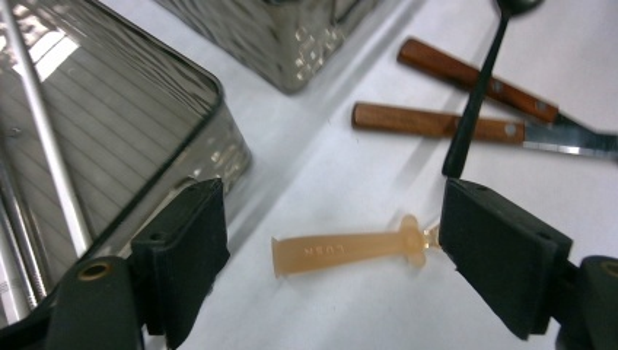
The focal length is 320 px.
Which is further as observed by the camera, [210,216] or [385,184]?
[385,184]

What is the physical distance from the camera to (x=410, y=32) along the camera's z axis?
20.9cm

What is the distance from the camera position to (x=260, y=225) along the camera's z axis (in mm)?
177

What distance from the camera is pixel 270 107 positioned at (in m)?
0.196

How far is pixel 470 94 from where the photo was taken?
0.597ft

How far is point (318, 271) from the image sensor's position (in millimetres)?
170

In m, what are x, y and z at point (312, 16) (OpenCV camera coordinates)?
(0.002, -0.073, 0.146)

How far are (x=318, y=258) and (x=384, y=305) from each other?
43 millimetres

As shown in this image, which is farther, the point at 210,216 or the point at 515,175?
the point at 515,175

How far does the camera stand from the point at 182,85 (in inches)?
5.85

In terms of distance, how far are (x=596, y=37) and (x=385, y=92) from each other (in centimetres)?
14.6

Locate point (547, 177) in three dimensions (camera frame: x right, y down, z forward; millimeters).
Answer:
(138, 1, 182)

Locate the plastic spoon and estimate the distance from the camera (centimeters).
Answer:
[350,248], 16.5 centimeters

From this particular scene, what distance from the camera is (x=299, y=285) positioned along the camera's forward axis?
0.168 meters

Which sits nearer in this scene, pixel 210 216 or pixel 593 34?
pixel 210 216

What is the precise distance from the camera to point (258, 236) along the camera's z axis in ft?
0.575

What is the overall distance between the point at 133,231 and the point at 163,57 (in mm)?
71

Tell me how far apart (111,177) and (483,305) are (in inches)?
8.58
